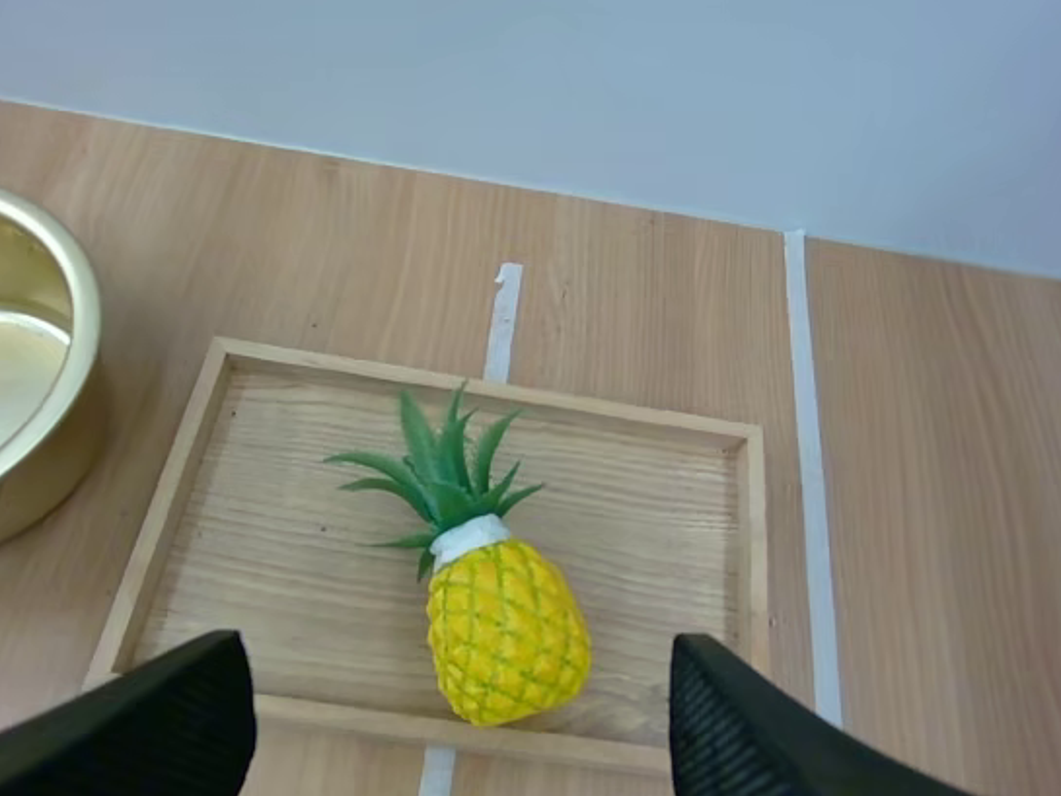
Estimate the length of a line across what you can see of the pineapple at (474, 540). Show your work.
Actual span ≈ 13.3 cm
Opposite edges: (401, 393), (556, 707)
Span in the image = √((556 - 401)² + (707 - 393)²) = 350 px
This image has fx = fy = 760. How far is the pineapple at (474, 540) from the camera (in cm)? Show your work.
Depth = focal length · actual span / span in the image = 760 · 13.3 / 350 = 28.9 cm
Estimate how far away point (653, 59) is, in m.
0.367
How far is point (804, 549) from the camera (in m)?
0.366
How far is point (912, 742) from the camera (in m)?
0.331
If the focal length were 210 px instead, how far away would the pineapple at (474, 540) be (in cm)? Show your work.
Depth = focal length · actual span / span in the image = 210 · 13.3 / 350 = 8.0 cm
